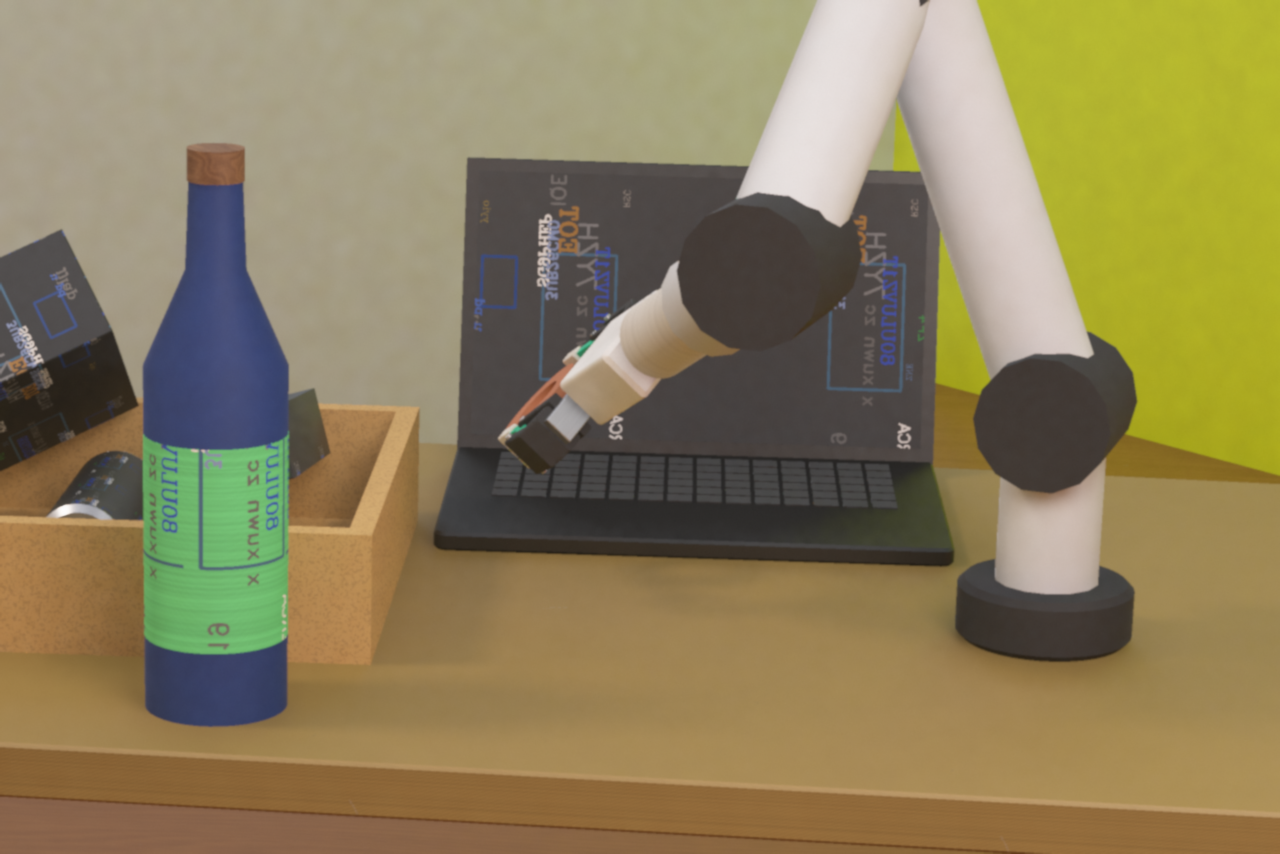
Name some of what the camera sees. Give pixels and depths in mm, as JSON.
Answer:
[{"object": "laptop", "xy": [713, 429], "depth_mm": 2312}]

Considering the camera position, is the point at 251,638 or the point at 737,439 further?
the point at 737,439

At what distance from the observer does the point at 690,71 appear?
5517 mm

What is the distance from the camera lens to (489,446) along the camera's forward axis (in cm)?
231.4

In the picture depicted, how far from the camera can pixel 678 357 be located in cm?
188.0

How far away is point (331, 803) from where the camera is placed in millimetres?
1735

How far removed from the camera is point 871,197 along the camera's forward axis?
2.316 m

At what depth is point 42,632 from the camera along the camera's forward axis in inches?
74.21

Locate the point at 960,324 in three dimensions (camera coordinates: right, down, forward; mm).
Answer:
(549, -176, 5800)

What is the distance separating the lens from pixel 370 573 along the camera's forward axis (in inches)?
73.70

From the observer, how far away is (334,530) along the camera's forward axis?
1874 millimetres

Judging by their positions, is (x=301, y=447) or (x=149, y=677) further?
(x=301, y=447)

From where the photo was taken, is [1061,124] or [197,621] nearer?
[197,621]

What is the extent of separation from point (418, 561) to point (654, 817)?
407 millimetres

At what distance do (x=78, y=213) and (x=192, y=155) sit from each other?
10.283 ft

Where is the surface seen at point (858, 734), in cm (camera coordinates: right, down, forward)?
(11.6, 16.3, 179.4)

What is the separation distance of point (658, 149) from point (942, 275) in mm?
611

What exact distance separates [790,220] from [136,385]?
3283mm
